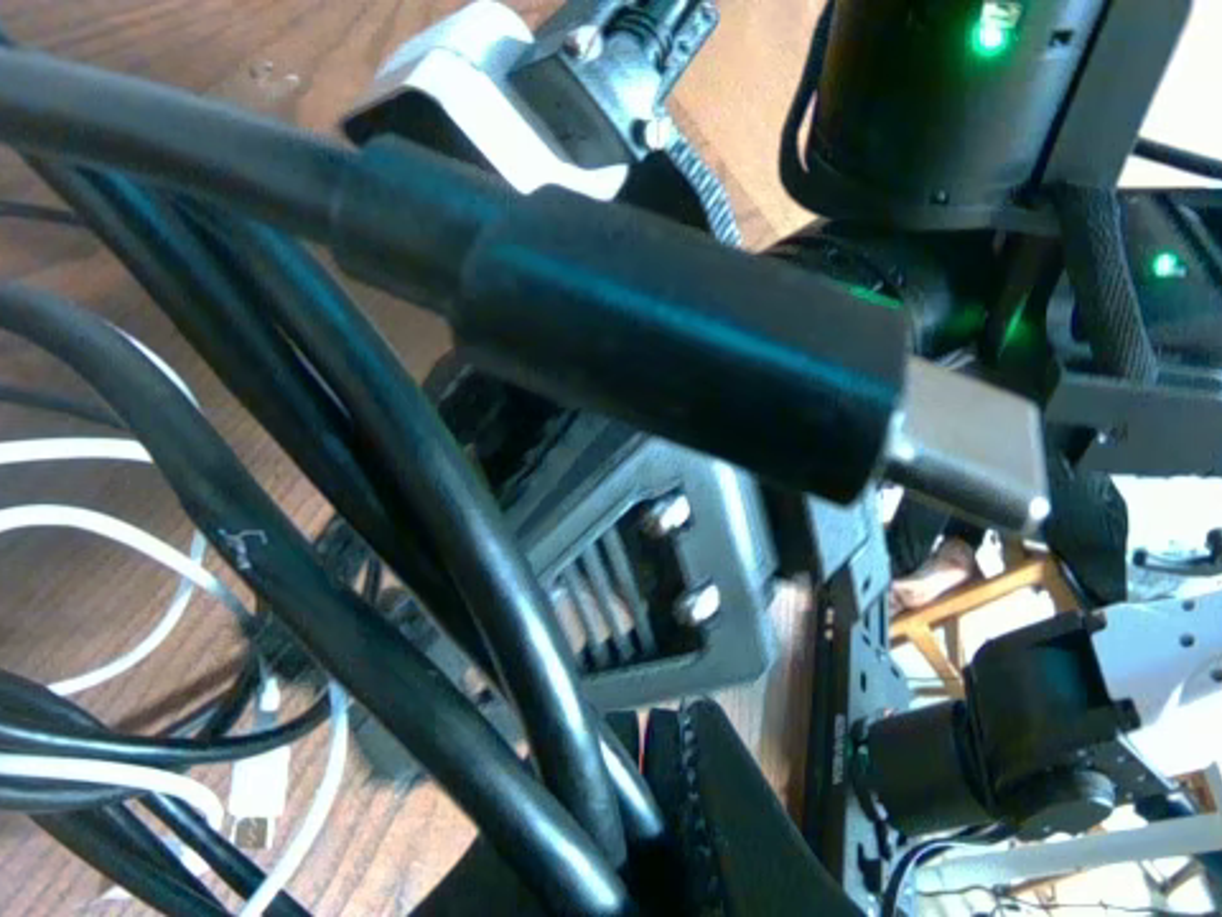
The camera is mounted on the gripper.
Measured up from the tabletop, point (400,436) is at nineteen centimetres.
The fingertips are eighteen centimetres off the tabletop.
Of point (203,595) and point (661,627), point (661,627) is higher.
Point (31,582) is zero centimetres above the tabletop.
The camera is twenty-five centimetres above the tabletop.
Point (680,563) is seventeen centimetres above the tabletop.
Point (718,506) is eighteen centimetres above the tabletop.
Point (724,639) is sixteen centimetres above the tabletop.
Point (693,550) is seventeen centimetres above the tabletop.
